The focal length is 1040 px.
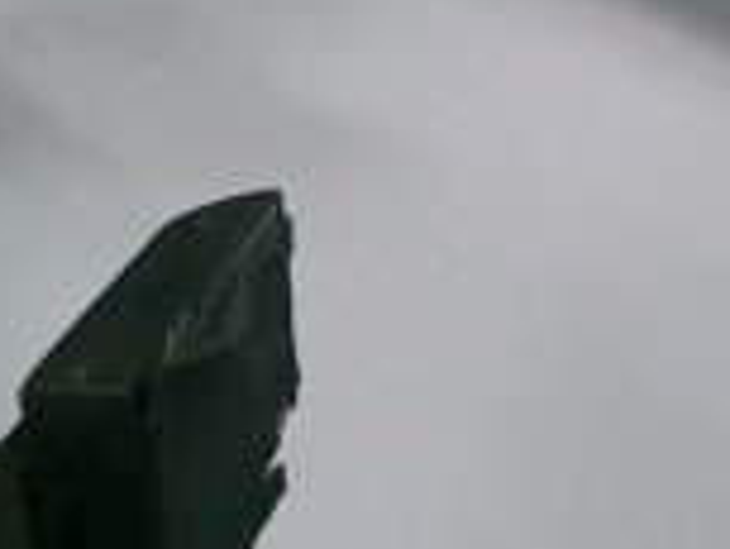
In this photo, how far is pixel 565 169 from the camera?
26.7 cm

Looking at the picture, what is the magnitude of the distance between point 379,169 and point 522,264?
0.057m

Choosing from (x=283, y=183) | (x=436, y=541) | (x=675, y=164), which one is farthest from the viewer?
(x=283, y=183)

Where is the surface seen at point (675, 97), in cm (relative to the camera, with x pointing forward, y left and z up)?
(27.1, -8.4, 4.8)

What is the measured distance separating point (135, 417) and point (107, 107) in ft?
0.947

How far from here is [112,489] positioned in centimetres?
7.3

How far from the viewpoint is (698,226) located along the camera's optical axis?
0.790 ft

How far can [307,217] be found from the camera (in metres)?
0.285

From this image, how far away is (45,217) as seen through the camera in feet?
1.044

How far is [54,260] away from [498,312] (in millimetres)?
132

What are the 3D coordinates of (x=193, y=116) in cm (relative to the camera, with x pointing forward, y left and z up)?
(32.9, 5.2, 4.9)

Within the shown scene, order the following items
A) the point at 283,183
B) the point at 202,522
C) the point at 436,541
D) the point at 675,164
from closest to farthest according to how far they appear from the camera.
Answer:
1. the point at 202,522
2. the point at 436,541
3. the point at 675,164
4. the point at 283,183

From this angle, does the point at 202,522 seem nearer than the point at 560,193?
Yes

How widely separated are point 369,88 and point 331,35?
34 mm

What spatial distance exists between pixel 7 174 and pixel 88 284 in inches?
2.60

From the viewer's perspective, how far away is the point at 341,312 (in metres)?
0.260

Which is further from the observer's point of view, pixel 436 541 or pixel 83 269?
pixel 83 269

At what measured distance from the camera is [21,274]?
0.305m

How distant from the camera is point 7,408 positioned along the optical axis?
275 millimetres

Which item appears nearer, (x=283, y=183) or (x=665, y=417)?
(x=665, y=417)

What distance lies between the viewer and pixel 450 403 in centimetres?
23.3

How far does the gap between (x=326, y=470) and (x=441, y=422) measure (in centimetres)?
2.7

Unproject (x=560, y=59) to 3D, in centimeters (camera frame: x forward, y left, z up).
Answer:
(29.4, -5.7, 6.2)
